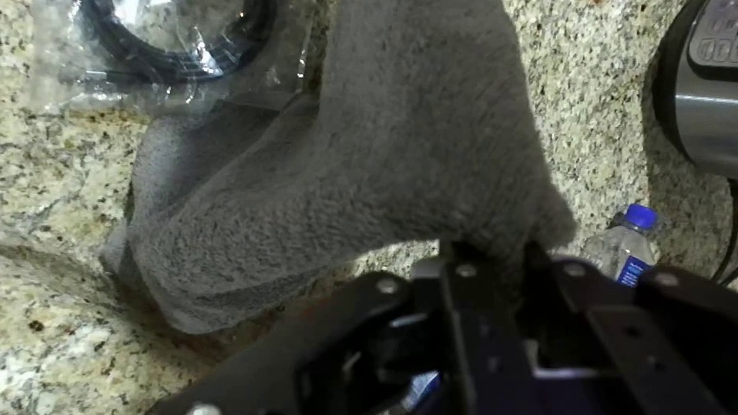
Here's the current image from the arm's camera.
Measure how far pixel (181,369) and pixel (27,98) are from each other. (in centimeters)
I'd say 20.7 cm.
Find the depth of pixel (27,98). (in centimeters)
About 38.2 cm.
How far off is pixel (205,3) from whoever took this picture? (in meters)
It's roughly 0.408 m from the lens.
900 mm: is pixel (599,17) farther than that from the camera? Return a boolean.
false
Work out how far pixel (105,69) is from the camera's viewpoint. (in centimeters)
39.1 cm.
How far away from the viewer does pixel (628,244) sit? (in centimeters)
About 61.6 cm from the camera.
